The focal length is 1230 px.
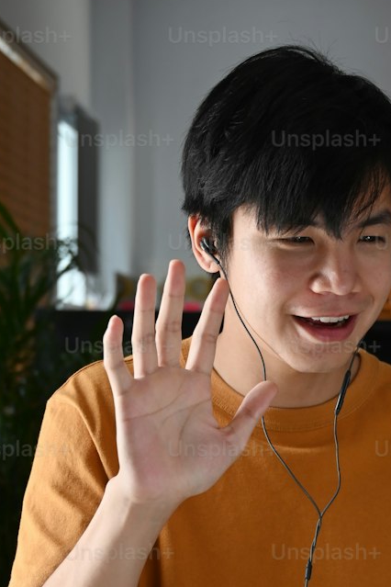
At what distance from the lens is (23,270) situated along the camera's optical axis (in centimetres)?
269

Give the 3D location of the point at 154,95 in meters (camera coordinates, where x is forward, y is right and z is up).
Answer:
(5.91, -0.19, 0.92)

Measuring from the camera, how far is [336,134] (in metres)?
1.34

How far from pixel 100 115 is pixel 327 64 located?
14.4ft

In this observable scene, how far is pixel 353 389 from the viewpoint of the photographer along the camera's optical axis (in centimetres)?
146

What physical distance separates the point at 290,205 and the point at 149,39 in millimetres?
4708

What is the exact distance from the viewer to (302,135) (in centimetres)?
135

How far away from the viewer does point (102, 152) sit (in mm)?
5768

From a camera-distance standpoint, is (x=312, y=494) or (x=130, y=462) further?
(x=312, y=494)

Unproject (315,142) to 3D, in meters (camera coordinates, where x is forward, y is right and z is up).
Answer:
(1.34, 0.13, 0.16)

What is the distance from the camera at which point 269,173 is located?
1351 millimetres

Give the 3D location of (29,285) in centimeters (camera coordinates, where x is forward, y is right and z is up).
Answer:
(268, -35, 2)

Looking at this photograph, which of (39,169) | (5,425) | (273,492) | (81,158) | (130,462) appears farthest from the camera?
(81,158)

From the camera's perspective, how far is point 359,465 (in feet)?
4.61

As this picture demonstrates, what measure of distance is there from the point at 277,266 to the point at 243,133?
0.52ft

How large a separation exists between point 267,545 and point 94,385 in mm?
267

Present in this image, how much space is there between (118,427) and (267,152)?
1.21 ft

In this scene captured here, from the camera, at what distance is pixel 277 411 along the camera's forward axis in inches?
55.9

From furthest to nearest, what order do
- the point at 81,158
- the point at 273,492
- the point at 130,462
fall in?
the point at 81,158 → the point at 273,492 → the point at 130,462

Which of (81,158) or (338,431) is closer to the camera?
(338,431)

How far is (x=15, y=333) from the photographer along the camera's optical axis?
8.58ft

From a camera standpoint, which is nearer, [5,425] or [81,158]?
[5,425]

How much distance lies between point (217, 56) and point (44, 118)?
1469 millimetres
